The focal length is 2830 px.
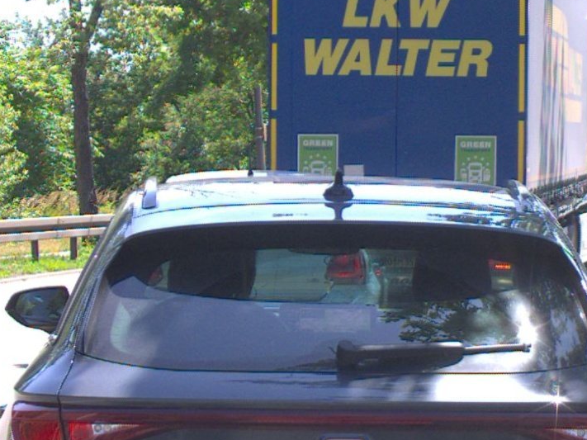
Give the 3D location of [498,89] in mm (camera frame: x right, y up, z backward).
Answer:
(1985, 1261, -27497)

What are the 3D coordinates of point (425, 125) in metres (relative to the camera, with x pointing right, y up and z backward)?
(1.29, 0.92, -27.64)

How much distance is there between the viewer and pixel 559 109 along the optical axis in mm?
28073

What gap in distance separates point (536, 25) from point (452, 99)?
110 centimetres

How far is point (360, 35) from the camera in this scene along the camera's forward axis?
27.7 meters

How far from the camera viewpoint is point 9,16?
56.4 metres

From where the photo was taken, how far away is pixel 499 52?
2751 centimetres

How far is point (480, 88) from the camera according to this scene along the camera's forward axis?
2754 centimetres

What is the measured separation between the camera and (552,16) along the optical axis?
2719 centimetres

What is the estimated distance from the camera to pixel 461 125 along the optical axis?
2758 cm

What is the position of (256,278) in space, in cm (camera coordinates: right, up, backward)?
(-8, -13, -639)

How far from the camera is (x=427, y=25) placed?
27.6 metres

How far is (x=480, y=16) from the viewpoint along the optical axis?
27.5m
